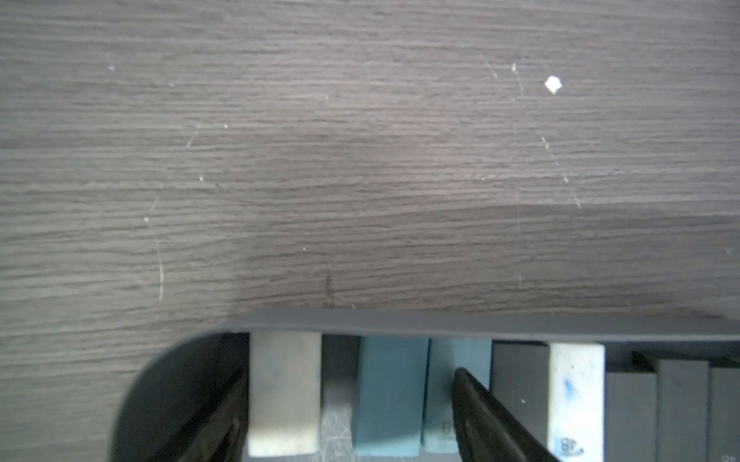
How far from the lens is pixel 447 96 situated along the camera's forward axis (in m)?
0.108

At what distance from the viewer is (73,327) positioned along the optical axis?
94 millimetres

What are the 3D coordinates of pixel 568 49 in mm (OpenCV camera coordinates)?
(93, -75, 114)

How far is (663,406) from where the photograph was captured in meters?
0.106

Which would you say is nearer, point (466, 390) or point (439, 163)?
point (466, 390)

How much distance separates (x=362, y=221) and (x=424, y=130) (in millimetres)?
44

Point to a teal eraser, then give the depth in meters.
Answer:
(390,396), 0.091 meters

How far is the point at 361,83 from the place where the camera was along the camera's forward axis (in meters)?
0.105

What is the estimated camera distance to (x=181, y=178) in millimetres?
98

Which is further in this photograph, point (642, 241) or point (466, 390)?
point (642, 241)

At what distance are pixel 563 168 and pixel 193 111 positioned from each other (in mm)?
154

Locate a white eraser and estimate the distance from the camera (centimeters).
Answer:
[284, 392], 8.6 centimeters

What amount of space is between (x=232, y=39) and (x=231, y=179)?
0.165 ft

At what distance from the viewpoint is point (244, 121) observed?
3.94 inches

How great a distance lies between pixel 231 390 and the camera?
0.082 meters

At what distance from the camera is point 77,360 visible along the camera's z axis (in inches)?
3.68

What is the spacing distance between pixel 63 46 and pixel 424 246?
0.495ft

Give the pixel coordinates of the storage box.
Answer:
[440,319]

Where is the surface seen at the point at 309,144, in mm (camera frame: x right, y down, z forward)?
(-19, -32, 103)
